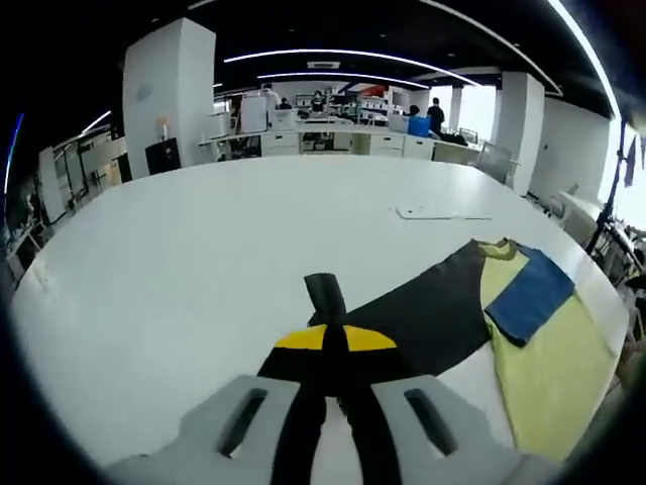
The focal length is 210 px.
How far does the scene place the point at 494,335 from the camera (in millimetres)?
190

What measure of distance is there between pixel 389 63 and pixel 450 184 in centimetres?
608.5

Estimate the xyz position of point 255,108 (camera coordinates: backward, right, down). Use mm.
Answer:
(-1789, -782, -1329)

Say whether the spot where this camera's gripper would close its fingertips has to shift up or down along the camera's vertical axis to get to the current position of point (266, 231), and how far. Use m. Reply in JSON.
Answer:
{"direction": "up", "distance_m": 0.063}

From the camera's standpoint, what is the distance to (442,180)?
2.313 feet

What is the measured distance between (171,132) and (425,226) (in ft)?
8.318

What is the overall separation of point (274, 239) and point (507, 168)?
2.990 meters

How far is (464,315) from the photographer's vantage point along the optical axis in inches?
8.91

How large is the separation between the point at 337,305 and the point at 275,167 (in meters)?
0.744

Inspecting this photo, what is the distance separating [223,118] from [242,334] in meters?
2.386

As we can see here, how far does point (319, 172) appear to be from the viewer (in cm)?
70.8

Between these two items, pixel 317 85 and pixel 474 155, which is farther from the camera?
pixel 317 85

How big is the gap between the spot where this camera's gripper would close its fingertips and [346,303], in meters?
0.142

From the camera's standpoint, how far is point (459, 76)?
359.5cm

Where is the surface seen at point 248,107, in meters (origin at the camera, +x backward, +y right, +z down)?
(-1.764, -0.855, -1.340)

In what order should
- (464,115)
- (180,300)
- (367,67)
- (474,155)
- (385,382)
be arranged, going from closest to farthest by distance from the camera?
(385,382), (180,300), (474,155), (464,115), (367,67)

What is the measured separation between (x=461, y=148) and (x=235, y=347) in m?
3.402

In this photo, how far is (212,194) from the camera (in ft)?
1.843

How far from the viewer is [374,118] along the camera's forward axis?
187.92 inches

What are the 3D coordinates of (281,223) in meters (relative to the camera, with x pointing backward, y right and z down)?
(-0.420, -0.103, -0.030)

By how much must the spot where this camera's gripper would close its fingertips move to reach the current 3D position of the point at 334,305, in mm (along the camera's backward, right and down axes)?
(-10, 4, -7)

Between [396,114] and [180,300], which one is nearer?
[180,300]

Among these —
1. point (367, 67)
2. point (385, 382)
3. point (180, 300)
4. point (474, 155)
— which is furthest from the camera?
point (367, 67)

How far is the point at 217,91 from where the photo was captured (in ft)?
14.497

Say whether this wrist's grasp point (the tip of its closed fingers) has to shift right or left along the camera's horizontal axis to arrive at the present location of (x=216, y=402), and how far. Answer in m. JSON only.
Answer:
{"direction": "left", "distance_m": 0.035}

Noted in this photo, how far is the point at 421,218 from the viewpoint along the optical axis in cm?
45.1

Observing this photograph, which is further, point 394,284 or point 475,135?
point 475,135
